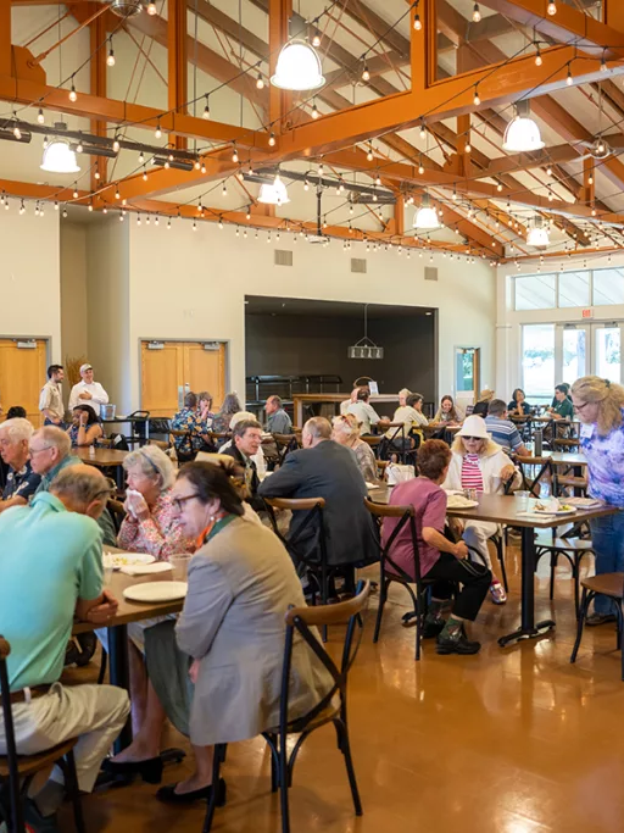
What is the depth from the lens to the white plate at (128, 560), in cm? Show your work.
Edges: (103, 558), (154, 561)
Physical size across the line of sight: about 20.2 cm
Size in pixels = sqrt((154 - 103)^2 + (561 - 558)^2) = 51 px
Focal length: about 880 px
Depth = focal length * physical size / size in pixels = 880 * 20.2 / 51 = 348.5 cm
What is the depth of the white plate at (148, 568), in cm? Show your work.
Edges: (116, 571), (172, 567)
Physical size across the line of sight: about 21.2 cm
Size in pixels = sqrt((172 - 116)^2 + (571 - 567)^2) = 56 px
Depth = focal length * physical size / size in pixels = 880 * 21.2 / 56 = 333.1 cm
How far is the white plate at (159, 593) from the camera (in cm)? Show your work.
Edges: (122, 594), (187, 589)
Physical size across the line of sight: about 21.8 cm
Size in pixels = sqrt((187 - 122)^2 + (594 - 589)^2) = 65 px
Depth = focal length * physical size / size in pixels = 880 * 21.8 / 65 = 295.1 cm
